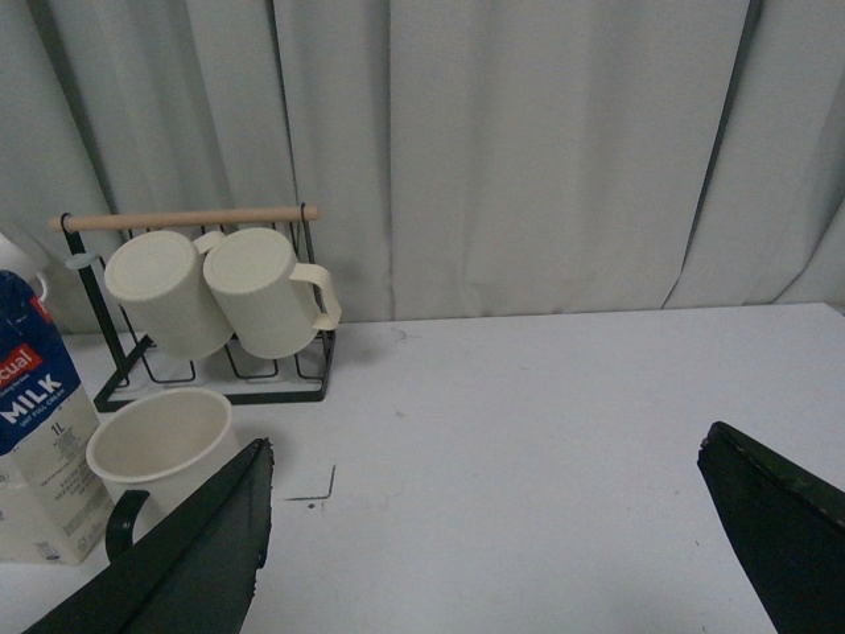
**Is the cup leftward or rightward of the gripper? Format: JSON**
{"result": "left"}

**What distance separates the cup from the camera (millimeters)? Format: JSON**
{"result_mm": 416}

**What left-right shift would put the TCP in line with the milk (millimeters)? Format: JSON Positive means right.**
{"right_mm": -255}

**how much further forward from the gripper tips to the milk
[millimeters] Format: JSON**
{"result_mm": 177}

